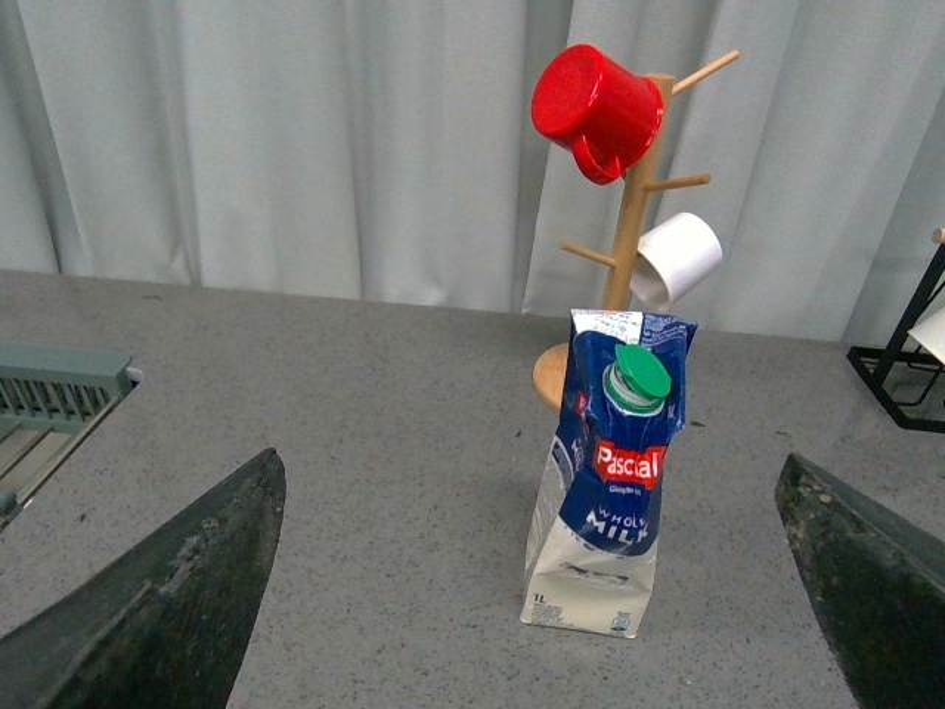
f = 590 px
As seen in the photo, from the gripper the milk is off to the right.
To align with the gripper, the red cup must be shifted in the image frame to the left.
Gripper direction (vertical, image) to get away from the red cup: down.
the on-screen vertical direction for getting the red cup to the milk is down
